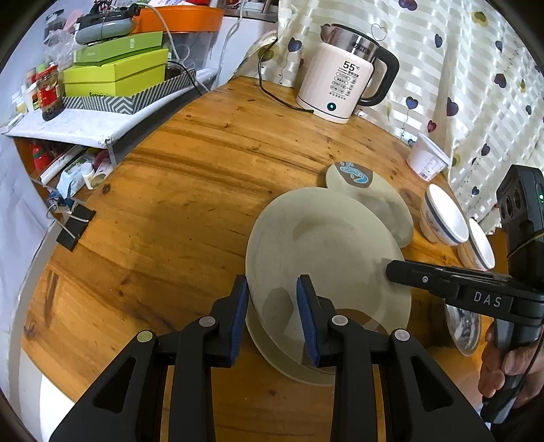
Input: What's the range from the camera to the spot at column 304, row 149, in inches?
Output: 12.4 in
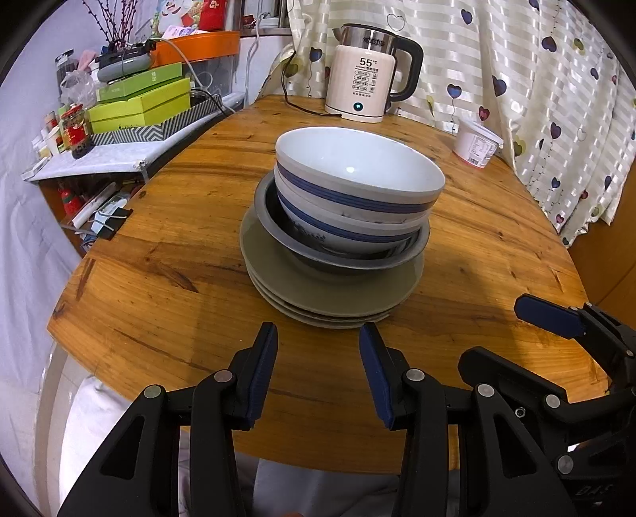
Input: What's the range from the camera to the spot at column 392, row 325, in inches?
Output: 7.3 in
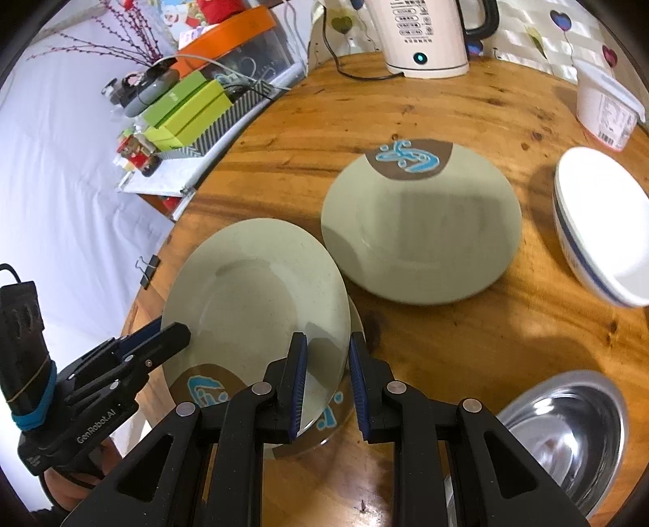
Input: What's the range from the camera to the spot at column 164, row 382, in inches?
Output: 8.4 in
